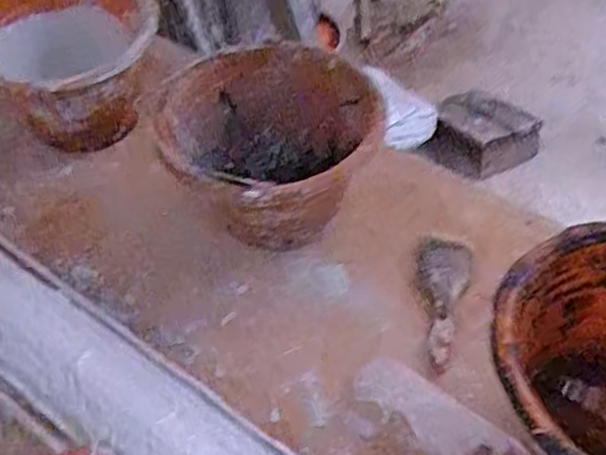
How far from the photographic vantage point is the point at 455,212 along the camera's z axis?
0.873 meters

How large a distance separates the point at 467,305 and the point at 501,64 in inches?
61.87

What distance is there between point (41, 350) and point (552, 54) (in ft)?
6.230

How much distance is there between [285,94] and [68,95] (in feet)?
0.875

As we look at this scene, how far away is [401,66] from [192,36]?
0.936 m

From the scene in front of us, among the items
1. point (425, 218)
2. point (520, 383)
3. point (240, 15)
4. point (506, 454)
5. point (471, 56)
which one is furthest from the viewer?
point (471, 56)

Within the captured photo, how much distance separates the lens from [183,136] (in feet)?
2.590

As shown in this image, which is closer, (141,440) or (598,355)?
(141,440)

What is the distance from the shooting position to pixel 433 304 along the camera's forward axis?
73.7 cm

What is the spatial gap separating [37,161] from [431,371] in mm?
621

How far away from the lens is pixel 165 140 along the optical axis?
0.795m

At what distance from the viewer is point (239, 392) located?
2.280ft

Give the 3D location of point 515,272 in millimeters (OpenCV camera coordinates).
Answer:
(185, 39, 584)

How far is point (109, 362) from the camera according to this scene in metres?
0.653

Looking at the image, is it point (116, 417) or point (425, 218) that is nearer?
point (116, 417)

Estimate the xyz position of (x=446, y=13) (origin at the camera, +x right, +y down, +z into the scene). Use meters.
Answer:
(0.483, -0.723, 2.272)

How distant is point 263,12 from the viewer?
5.430 feet

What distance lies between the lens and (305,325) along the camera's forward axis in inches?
28.96

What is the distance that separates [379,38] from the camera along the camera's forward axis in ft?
7.390

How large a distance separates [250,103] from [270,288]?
231 mm

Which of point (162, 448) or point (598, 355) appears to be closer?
point (162, 448)

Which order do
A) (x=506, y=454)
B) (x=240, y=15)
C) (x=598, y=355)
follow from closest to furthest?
(x=506, y=454)
(x=598, y=355)
(x=240, y=15)

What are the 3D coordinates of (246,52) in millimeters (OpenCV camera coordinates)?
(-66, -204, 775)
